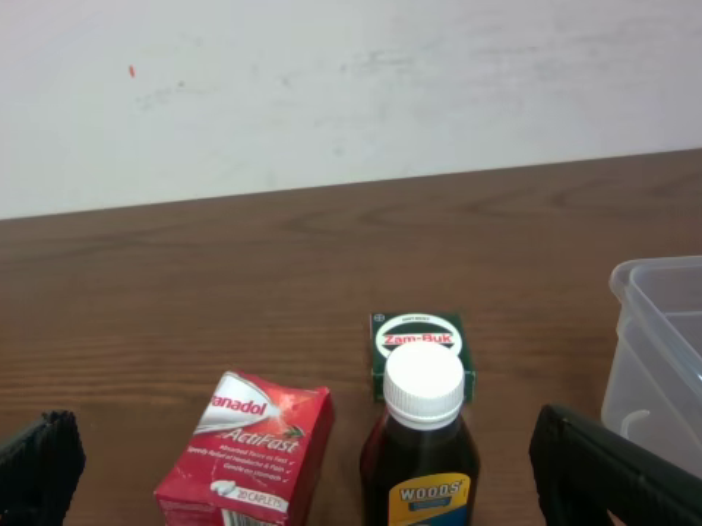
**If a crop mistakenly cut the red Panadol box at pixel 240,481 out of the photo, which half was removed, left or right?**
left

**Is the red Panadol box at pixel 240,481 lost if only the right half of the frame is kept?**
yes

